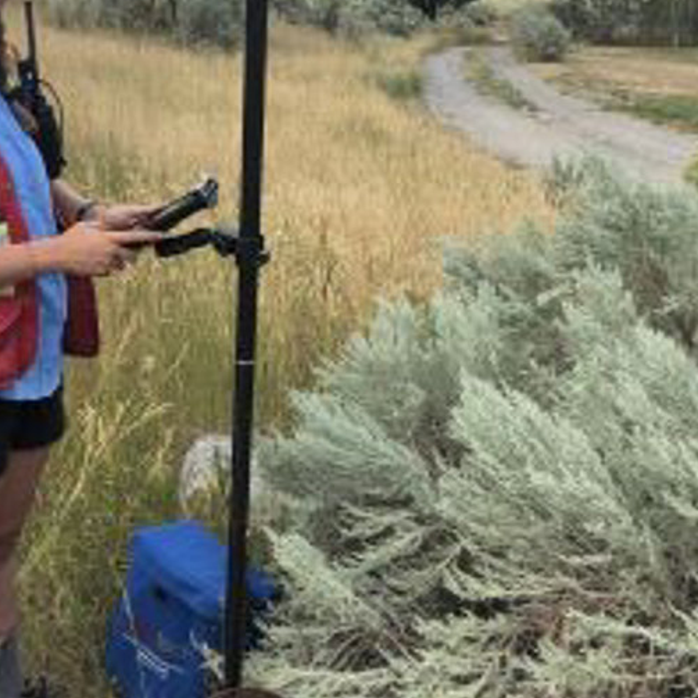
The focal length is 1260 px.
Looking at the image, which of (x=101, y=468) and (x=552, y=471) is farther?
(x=101, y=468)

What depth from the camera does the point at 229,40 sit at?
23491 mm

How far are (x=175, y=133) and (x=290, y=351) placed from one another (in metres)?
6.23

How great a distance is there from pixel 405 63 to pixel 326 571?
25.9 metres

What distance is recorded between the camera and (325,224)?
5.77 meters

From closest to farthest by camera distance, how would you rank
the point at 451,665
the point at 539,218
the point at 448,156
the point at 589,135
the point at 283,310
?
the point at 451,665 < the point at 283,310 < the point at 539,218 < the point at 448,156 < the point at 589,135

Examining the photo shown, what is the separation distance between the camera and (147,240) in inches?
93.5

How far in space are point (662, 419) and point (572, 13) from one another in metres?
44.9

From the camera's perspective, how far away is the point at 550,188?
7080mm

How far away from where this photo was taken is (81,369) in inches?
175

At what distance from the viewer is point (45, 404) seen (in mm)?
2730

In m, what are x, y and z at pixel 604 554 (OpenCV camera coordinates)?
(0.48, 0.39, 2.41)

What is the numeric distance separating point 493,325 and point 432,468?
452mm

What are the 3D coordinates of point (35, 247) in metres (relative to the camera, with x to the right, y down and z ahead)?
(-0.59, -0.19, 2.37)

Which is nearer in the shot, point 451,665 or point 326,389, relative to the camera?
point 451,665

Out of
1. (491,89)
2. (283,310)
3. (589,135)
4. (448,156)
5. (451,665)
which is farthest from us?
(491,89)

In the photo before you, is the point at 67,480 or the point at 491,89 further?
the point at 491,89

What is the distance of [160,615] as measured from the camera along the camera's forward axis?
307cm

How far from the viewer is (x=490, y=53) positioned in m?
34.7

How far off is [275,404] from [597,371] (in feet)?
5.95

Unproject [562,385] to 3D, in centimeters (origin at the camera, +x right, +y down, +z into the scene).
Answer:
(49, 8, 294)

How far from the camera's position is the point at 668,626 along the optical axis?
242 centimetres

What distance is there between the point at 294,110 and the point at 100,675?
12.0m
